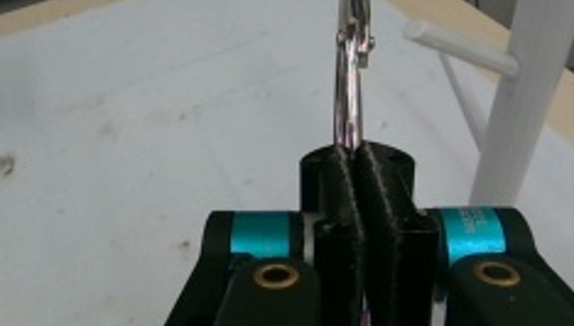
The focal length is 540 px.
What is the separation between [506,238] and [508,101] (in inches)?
4.82

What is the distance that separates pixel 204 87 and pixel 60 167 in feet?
0.39

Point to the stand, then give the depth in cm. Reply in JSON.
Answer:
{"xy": [543, 37], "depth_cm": 16.9}

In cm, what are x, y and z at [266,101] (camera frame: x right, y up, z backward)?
(-1.5, 4.5, -39.1)

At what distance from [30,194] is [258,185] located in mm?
149

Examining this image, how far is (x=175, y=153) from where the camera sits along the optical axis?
361 mm

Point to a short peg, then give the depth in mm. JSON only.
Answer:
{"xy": [462, 50], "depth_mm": 161}

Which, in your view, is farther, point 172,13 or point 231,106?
point 172,13

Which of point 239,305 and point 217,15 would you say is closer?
point 239,305

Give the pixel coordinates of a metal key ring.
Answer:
(354, 37)

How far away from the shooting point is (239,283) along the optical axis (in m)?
0.07

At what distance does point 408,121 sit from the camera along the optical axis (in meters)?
0.36

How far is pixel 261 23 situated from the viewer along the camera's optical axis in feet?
1.53

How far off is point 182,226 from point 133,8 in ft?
0.90

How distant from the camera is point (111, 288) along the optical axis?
29.1cm

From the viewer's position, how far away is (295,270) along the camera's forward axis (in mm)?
69

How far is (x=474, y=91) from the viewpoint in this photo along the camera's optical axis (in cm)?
36.5

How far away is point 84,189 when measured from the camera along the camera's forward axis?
345 millimetres

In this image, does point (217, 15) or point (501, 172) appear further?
point (217, 15)

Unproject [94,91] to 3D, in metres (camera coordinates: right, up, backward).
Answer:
(-0.150, 0.055, -0.418)
